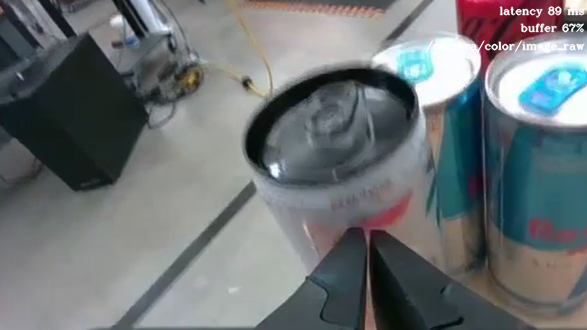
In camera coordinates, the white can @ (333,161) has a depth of 11 centimetres.
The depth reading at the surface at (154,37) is 315 centimetres.
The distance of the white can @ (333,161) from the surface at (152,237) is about 177 centimetres.
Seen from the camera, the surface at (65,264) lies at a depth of 180 centimetres.
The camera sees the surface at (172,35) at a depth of 318 centimetres.
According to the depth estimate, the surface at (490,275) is 21 centimetres from the camera.
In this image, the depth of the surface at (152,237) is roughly 174 centimetres.
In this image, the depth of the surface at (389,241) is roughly 9 centimetres.
